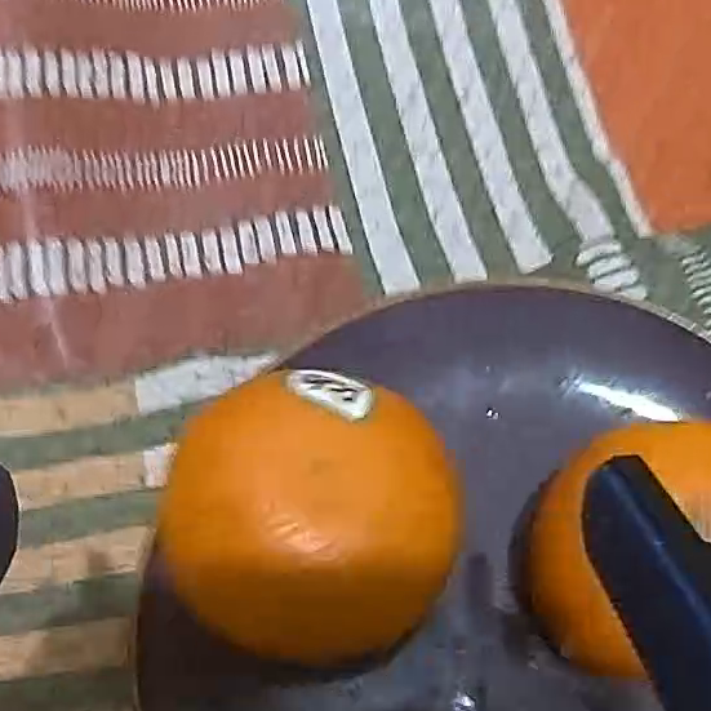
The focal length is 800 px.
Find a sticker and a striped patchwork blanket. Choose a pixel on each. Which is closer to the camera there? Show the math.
Sticker: pixel (333, 392), depth ≈ 16.8 cm
Striped patchwork blanket: pixel (60, 71), depth ≈ 26.0 cm
Compare the depths: 16.8 < 26.0
Answer: sticker
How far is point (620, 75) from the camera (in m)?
0.294
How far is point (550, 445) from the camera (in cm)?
19.9
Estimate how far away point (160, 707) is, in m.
0.162
